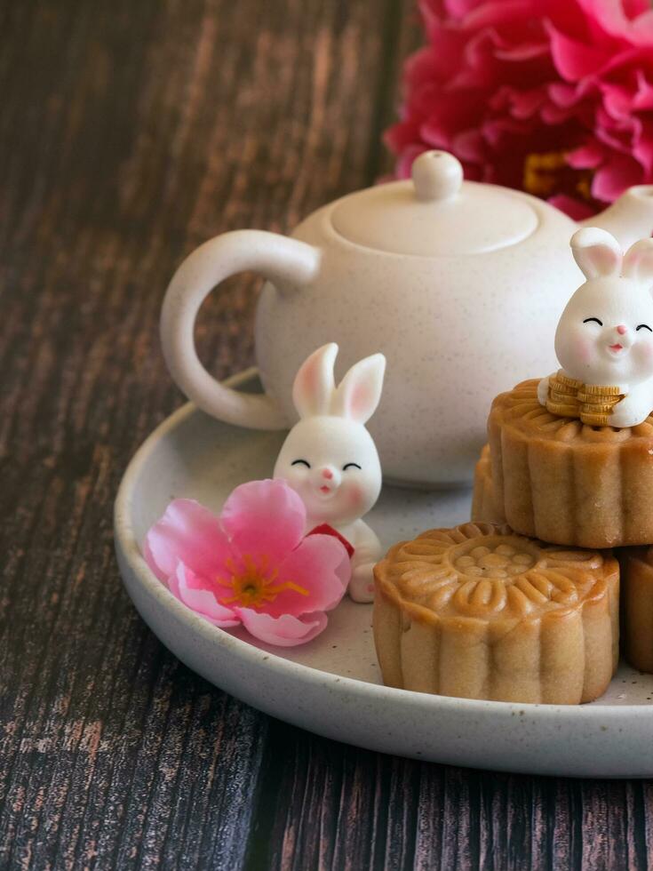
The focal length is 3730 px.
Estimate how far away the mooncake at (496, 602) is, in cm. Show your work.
Edge pixels: (373, 612), (619, 612)
True size: about 5.3 cm
Size in pixels = 619 - 373 = 246 px
Depth = focal length * true size / size in pixels = 3730 * 5.3 / 246 = 80.4 cm
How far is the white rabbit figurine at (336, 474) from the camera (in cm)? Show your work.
Edge pixels: (362, 359), (359, 603)
True size: about 5.6 cm
Size in pixels = sqrt((362 - 359)^2 + (603 - 359)^2) = 244 px
Depth = focal length * true size / size in pixels = 3730 * 5.6 / 244 = 85.6 cm
